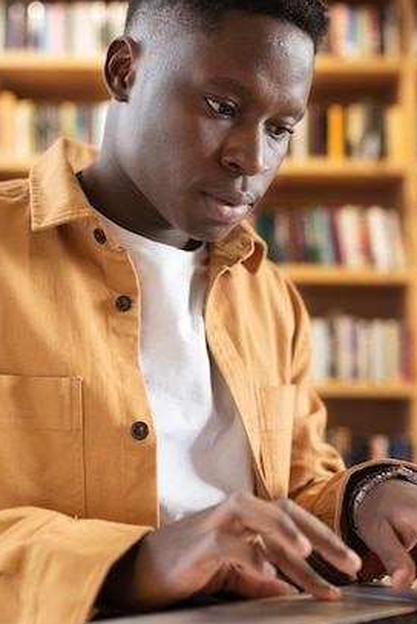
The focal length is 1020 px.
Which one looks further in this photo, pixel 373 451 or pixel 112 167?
pixel 373 451

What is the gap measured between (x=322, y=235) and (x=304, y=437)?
211 cm

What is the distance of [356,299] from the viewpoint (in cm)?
374

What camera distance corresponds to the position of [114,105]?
127 cm

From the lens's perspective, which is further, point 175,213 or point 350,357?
point 350,357

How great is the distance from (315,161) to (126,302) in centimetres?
239

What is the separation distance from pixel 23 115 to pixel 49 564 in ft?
9.09

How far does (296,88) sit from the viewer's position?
3.65ft

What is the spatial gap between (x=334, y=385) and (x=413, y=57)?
3.76ft

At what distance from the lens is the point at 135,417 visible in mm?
1059

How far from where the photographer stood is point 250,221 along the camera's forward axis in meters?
3.40

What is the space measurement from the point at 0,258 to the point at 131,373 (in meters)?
0.19

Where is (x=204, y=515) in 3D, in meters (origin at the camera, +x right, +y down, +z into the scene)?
(0.00, 0.16, 0.79)

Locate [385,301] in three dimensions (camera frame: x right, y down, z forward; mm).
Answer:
(648, -40, 3750)

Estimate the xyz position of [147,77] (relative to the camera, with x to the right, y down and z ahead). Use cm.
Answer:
(-7, -28, 119)

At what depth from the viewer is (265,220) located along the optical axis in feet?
11.3

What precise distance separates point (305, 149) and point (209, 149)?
7.85 ft

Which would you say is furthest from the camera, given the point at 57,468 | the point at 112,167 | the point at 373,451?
the point at 373,451

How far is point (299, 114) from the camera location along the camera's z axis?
1.14m

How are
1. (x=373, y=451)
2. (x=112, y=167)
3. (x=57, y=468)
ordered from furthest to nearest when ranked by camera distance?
(x=373, y=451), (x=112, y=167), (x=57, y=468)

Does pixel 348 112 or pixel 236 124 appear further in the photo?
pixel 348 112

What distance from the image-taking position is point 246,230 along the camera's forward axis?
51.6 inches

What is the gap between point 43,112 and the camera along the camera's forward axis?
341 cm
